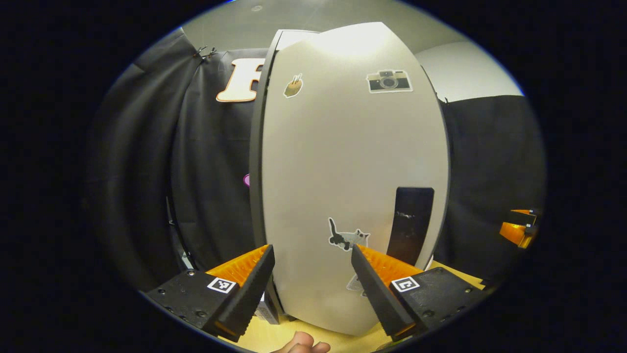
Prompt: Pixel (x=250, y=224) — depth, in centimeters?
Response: 57.3 centimeters

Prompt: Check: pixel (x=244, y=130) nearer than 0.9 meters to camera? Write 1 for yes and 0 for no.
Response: 1

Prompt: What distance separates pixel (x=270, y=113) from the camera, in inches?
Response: 9.2 inches

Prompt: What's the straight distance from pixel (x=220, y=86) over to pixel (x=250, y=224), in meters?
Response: 0.685 meters

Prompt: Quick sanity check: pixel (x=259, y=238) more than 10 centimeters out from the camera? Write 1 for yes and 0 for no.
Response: 1

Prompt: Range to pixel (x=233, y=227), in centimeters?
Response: 55.9 centimeters

